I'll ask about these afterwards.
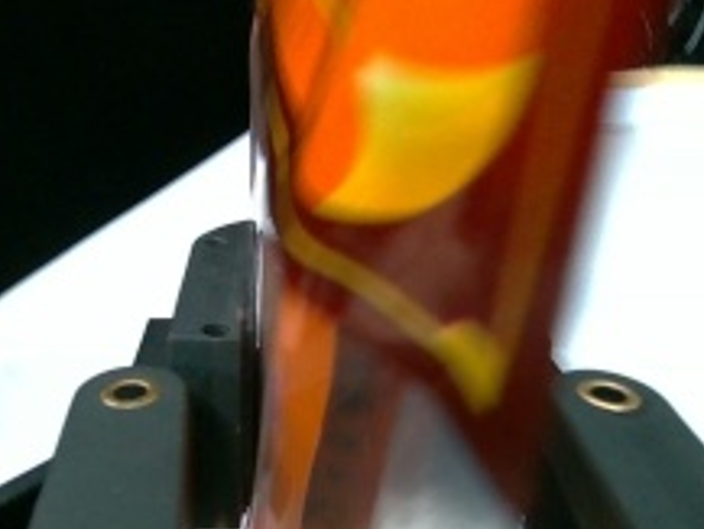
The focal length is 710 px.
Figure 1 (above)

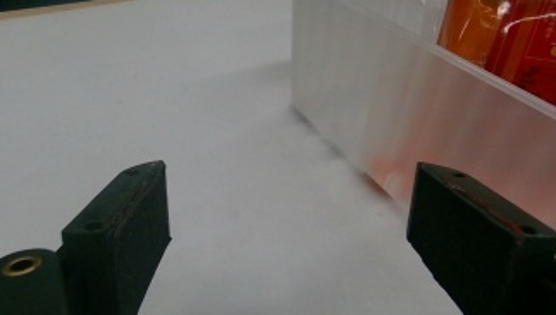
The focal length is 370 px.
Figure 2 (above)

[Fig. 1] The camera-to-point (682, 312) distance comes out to 28 centimetres.
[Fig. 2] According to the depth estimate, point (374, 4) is 28 centimetres from the camera.
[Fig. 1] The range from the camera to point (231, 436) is 8 centimetres.
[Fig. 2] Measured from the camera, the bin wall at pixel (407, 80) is 17 centimetres away.
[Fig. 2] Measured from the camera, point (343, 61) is 21 centimetres away.
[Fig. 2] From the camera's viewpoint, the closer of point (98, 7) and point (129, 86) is point (129, 86).
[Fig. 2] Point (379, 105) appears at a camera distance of 19 centimetres.
